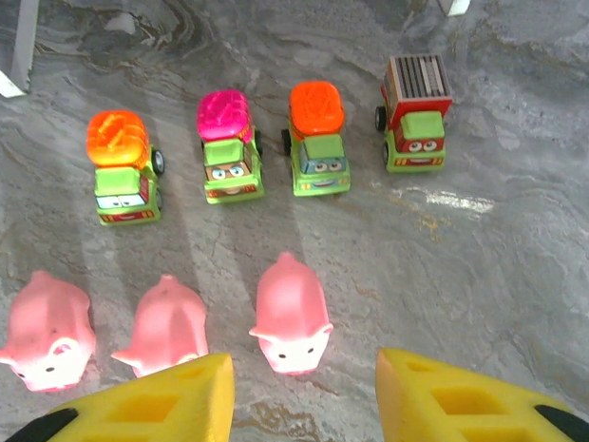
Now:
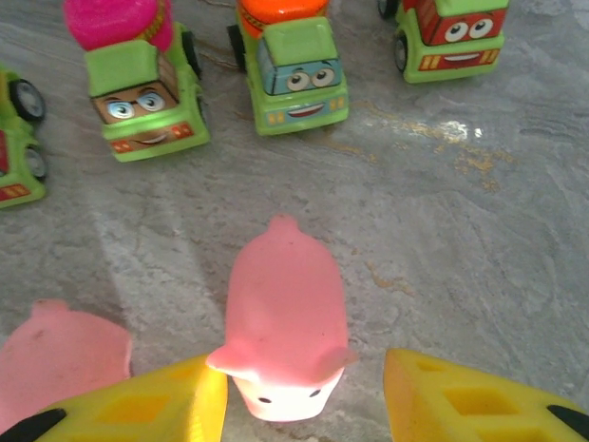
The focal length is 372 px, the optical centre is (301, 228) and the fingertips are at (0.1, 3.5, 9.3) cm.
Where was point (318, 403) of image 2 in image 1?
[313, 359]
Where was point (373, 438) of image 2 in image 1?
[347, 386]
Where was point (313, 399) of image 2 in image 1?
[309, 355]
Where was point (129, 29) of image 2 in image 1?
[231, 133]
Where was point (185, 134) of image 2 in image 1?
[251, 191]
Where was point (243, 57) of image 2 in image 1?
[289, 149]
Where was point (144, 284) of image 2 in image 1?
[215, 278]
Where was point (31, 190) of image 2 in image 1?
[155, 214]
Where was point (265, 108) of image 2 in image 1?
[300, 181]
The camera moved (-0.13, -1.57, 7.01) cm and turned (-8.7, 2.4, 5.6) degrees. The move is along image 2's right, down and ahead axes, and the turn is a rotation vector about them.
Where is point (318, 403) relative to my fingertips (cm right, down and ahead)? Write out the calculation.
Same point in image 1: (313, 359)
Lens distortion: small
With the camera's turn undone = (313, 359) rotated by (8.7, -2.4, -5.6) degrees = (307, 297)
Shift in y = 297 - 403 = -106 px
Pixels from centre = 297 - 228 = 69 px
Depth = (focal length * move down - pixels from centre * move ahead) / shift = (372 * (-1.57) - 69 * 7.01) / (-106) = (-584.04 - 483.69) / (-106) = -1067.73 / (-106) = 10.1 cm
Right of the camera = (x - centre x) * depth / focal length = (318 - 301) * 10.1 / 372 = 0.5 cm
Down from the camera = (y - centre y) * depth / focal length = (403 - 228) * 10.1 / 372 = 4.8 cm
Offset = (right, down, depth) - fingertips = (0.5, 4.8, 10.1) - (0.1, 3.5, 9.3) = (0.4, 1.3, 0.8) cm
Between the fingers? maybe
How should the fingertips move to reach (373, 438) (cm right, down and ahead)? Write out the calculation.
Same point in image 1: (347, 386)
Lens distortion: small
With the camera's turn undone = (347, 386) rotated by (8.7, -2.4, -5.6) degrees = (341, 318)
Shift in y = 318 - 438 = -120 px
Pixels from centre = 318 - 228 = 90 px
Depth = (focal length * move down - pixels from centre * move ahead) / shift = (372 * (-1.57) - 90 * 7.01) / (-120) = (-584.04 - 630.9) / (-120) = -1214.94 / (-120) = 10.1 cm
Right of the camera = (x - centre x) * depth / focal length = (373 - 301) * 10.1 / 372 = 2.0 cm
Down from the camera = (y - centre y) * depth / focal length = (438 - 228) * 10.1 / 372 = 5.7 cm
Offset = (right, down, depth) - fingertips = (2.0, 5.7, 10.1) - (0.1, 3.5, 9.3) = (1.9, 2.2, 0.8) cm
Between the fingers? no
